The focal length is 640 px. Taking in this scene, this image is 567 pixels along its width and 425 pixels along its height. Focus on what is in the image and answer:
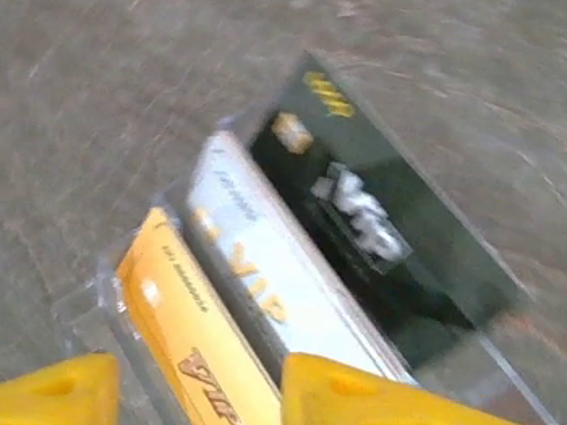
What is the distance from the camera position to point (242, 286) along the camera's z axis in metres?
0.198

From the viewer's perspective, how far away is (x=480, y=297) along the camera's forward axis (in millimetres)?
171

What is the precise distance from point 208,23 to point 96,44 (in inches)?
2.32

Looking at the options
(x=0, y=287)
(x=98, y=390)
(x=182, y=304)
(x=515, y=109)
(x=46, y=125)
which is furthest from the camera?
(x=515, y=109)

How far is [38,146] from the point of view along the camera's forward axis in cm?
28.4

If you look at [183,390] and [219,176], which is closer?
[219,176]

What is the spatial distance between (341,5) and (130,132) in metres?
0.131

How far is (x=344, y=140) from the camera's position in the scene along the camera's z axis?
183mm

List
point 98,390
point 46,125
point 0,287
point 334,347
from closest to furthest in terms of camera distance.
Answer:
point 98,390
point 334,347
point 0,287
point 46,125

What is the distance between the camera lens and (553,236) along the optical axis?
0.963 ft

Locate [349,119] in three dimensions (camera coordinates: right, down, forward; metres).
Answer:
(0.018, -0.026, 0.180)

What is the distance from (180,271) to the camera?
205 millimetres

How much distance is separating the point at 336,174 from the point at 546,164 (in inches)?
6.25

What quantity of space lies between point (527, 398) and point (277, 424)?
4.69 inches

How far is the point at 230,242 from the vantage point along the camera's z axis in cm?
19.8

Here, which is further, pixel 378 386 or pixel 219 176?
pixel 219 176

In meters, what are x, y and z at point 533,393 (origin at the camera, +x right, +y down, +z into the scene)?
(0.096, 0.069, 0.268)

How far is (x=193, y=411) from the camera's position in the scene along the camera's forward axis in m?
0.219

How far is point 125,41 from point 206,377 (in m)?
0.181

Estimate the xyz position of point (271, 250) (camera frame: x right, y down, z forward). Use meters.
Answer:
(-0.004, 0.011, 0.190)

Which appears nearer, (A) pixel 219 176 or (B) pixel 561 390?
(A) pixel 219 176

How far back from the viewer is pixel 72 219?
10.74 inches

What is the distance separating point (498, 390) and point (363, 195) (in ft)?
0.408
